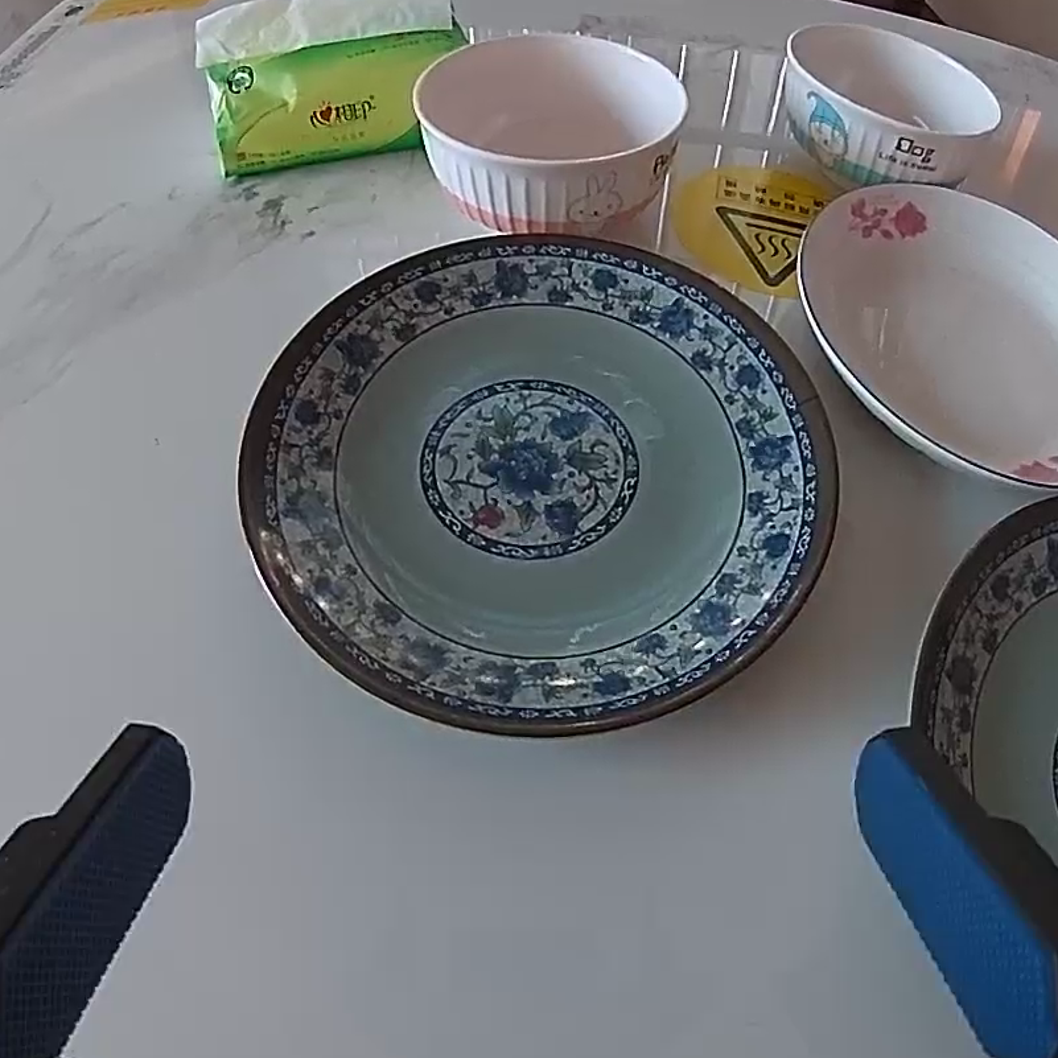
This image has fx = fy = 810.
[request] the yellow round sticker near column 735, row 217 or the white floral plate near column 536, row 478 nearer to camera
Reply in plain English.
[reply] Of the yellow round sticker near column 735, row 217 and the white floral plate near column 536, row 478, the one in front from the camera's view is the white floral plate.
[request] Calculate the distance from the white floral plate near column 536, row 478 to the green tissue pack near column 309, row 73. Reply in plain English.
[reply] The direct distance between the white floral plate near column 536, row 478 and the green tissue pack near column 309, row 73 works out to 232 millimeters.
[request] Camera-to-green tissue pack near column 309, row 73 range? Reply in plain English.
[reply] In camera coordinates, the green tissue pack near column 309, row 73 has a depth of 341 millimeters.
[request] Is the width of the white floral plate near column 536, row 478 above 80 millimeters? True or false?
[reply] true
